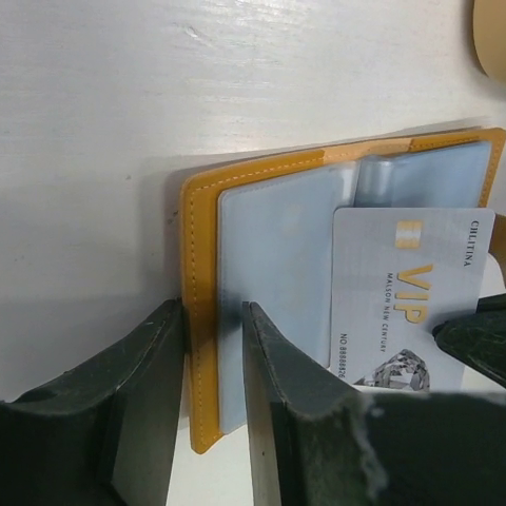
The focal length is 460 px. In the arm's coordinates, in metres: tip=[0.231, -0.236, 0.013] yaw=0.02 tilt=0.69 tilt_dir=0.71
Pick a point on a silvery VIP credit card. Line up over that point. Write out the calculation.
Silvery VIP credit card: at (410, 252)
Where the gripper would land: (214, 309)
Gap right in the picture ≈ 0.073 m
Gap up in the picture ≈ 0.009 m
Picture right, in the arm's axes = (cos(yaw), sin(yaw)) = (cos(0.02), sin(0.02)) = (1.000, 0.020)
Picture up, in the arm's axes = (-sin(yaw), cos(yaw)) = (-0.020, 1.000)
Move = gap right × picture right + gap up × picture up = 0.073 × (1.000, 0.020) + 0.009 × (-0.020, 1.000) = (0.073, 0.010) m
Target = tip + move = (0.231, -0.236) + (0.073, 0.010) = (0.304, -0.226) m
Length of the move = √(0.073² + 0.010²) = 0.074 m
Lined up before moving (within 0.02 m)? 0.074 ≥ 0.02, so no
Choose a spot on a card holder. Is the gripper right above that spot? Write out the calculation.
Card holder: at (239, 174)
Where the gripper would land: (214, 309)
Gap right in the picture ≈ 0.011 m
Gap up in the picture ≈ 0.043 m
Picture right, in the arm's axes = (cos(yaw), sin(yaw)) = (cos(0.02), sin(0.02)) = (1.000, 0.020)
Picture up, in the arm's axes = (-sin(yaw), cos(yaw)) = (-0.020, 1.000)
Move = gap right × picture right + gap up × picture up = 0.011 × (1.000, 0.020) + 0.043 × (-0.020, 1.000) = (0.010, 0.043) m
Target = tip + move = (0.231, -0.236) + (0.010, 0.043) = (0.241, -0.193) m
Length of the move = √(0.010² + 0.043²) = 0.044 m
Lined up (within 0.02 m)? 0.044 ≥ 0.02, so no
